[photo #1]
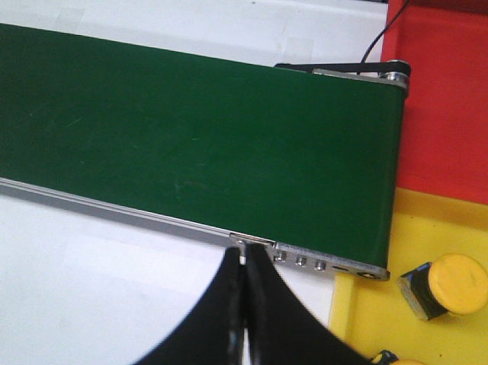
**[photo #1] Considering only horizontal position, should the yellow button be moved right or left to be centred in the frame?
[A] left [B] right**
[A] left

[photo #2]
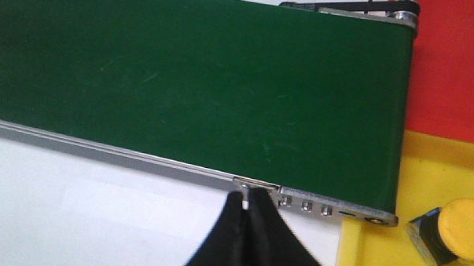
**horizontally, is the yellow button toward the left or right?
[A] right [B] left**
[A] right

